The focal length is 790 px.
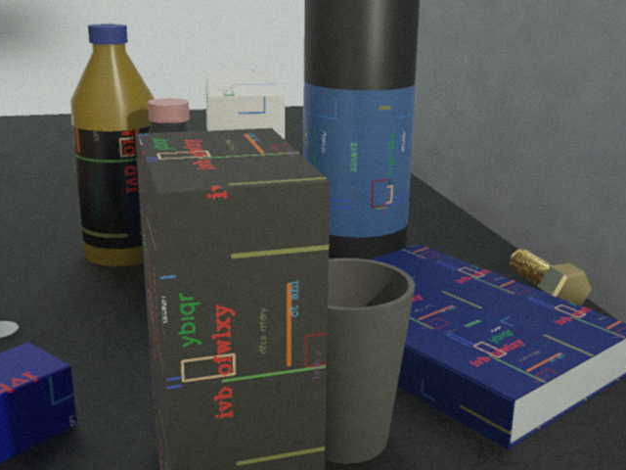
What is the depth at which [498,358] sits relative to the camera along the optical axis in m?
0.459

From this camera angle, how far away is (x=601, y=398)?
1.563ft

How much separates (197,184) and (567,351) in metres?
0.276

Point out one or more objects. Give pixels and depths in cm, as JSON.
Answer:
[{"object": "box", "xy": [235, 299], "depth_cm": 30.9}, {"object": "book", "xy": [502, 348], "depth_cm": 47.1}, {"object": "bottle", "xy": [110, 148], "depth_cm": 63.1}]

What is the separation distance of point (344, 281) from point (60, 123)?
2.806ft

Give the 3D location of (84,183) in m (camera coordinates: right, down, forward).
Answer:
(-0.185, -0.042, 0.650)

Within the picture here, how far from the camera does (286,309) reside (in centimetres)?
31.7

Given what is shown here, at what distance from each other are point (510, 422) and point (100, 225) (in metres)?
0.380

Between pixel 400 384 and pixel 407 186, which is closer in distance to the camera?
pixel 400 384

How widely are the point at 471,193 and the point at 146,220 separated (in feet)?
2.379

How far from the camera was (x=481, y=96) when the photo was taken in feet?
3.179

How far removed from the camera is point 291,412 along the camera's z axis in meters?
0.334

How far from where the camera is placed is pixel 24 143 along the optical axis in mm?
1060

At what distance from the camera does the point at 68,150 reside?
3.375 feet

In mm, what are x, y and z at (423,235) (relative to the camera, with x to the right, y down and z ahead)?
(104, 0, 744)

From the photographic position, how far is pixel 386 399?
16.04 inches

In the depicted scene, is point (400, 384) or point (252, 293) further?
point (400, 384)

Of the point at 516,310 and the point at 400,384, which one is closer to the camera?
the point at 400,384
